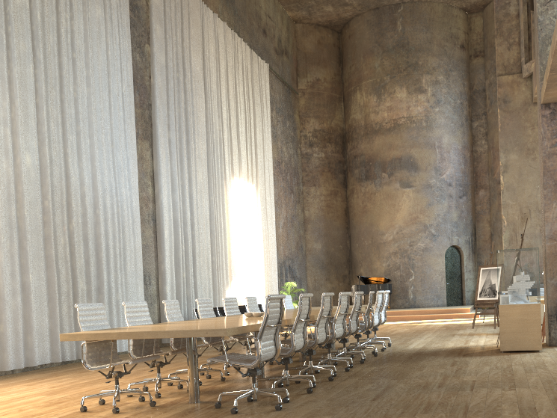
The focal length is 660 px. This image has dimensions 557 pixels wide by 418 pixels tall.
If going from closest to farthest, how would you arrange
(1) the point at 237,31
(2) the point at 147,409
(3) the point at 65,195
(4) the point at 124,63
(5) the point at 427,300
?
(2) the point at 147,409
(3) the point at 65,195
(4) the point at 124,63
(1) the point at 237,31
(5) the point at 427,300

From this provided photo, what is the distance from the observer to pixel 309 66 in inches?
1058

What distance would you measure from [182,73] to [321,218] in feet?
36.4

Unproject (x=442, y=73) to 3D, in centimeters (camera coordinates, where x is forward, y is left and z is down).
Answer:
(2519, -612, -495)

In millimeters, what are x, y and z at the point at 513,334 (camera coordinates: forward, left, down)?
(9459, -3492, 1844)

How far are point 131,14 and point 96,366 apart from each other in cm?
1039

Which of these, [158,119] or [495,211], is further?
[495,211]

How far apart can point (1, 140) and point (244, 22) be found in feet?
40.7

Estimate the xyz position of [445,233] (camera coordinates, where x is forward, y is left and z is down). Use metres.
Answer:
(24.36, -6.21, 0.91)

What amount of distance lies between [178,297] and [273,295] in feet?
31.8

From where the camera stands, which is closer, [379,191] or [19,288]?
[19,288]

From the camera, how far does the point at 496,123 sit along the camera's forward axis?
24987 millimetres

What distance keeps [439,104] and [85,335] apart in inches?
839

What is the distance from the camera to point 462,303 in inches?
964

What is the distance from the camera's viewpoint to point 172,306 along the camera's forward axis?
800cm

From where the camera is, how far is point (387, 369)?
8.22 meters

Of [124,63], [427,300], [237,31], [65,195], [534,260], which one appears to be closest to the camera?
[65,195]

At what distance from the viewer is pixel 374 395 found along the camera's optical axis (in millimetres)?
6146

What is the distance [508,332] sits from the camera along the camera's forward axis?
9.48 m

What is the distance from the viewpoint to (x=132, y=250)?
44.2 ft

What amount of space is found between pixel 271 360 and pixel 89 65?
846cm

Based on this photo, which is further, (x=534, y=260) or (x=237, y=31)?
(x=534, y=260)

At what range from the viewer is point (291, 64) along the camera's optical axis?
2609cm
